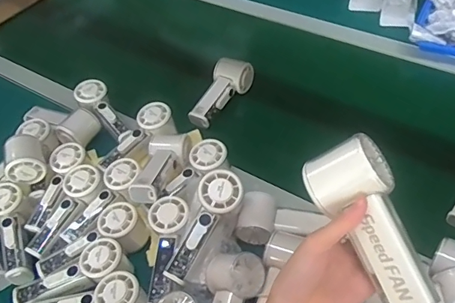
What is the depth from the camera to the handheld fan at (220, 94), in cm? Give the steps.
Edges: (241, 60), (204, 128)
True size across the line of sight: about 14.4 cm
Size in the image = sqrt((241 - 204)^2 + (128 - 60)^2) = 77 px
Focal length: about 440 px
Distance from the camera = focal length * true size / size in the image = 440 * 14.4 / 77 = 82.3 cm
